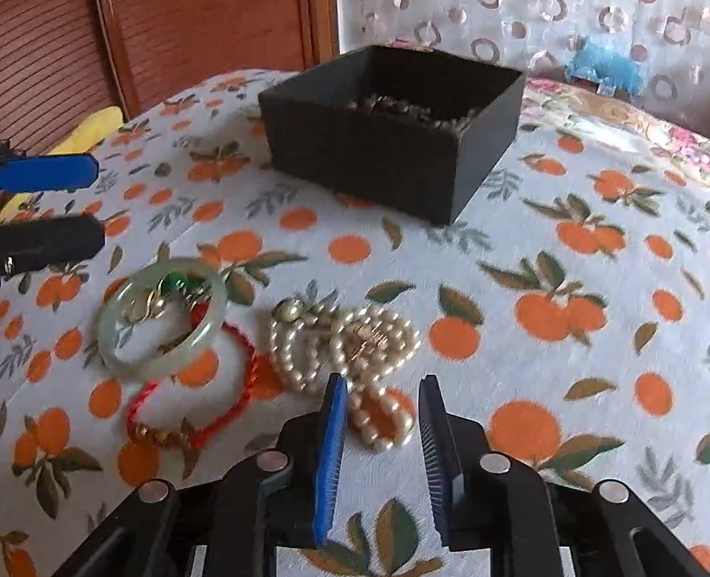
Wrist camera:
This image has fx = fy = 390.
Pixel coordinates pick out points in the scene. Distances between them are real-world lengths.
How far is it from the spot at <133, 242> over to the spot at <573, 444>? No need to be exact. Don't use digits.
Twenty-six centimetres
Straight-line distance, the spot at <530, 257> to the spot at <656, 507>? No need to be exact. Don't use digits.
Thirteen centimetres
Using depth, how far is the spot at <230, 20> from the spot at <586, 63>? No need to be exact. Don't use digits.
One hundred fifty-nine centimetres
